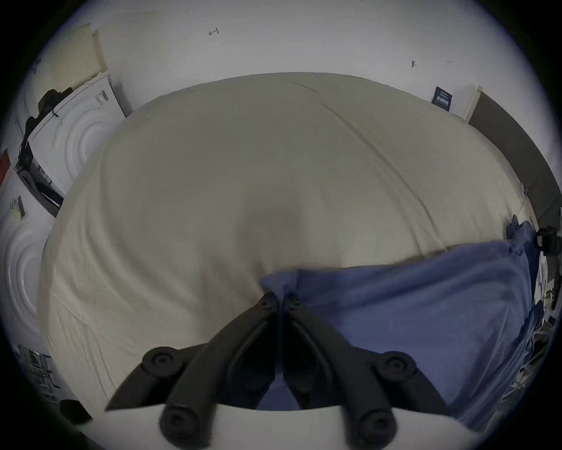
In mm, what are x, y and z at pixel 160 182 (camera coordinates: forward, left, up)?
(167, 150, 55)

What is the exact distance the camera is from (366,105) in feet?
0.884

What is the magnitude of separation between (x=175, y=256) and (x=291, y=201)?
0.111 m

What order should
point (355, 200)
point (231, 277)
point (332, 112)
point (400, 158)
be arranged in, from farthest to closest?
point (332, 112), point (400, 158), point (355, 200), point (231, 277)

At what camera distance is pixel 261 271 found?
0.373ft

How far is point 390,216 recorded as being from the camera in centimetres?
13.1

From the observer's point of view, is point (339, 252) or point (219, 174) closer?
point (339, 252)

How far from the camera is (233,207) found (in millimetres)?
141

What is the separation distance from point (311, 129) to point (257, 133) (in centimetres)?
7.4

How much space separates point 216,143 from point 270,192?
0.123 meters

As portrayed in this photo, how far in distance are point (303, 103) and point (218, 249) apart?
0.986 ft

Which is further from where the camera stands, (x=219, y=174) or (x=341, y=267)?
(x=219, y=174)

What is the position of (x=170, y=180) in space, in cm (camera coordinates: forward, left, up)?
(16.6, 13.3, 5.4)

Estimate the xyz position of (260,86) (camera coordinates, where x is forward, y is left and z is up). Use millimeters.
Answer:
(358, 60, 394)

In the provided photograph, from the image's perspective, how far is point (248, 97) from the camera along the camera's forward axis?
0.294 meters

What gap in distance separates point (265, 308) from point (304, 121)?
243 millimetres

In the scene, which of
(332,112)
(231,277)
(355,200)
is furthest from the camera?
(332,112)

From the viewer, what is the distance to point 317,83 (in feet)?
1.220

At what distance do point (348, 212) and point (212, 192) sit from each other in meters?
0.128

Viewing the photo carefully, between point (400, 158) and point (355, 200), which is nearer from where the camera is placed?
point (355, 200)

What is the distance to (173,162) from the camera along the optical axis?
7.27 inches

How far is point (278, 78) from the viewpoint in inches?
16.32

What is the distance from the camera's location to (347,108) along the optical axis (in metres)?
0.251
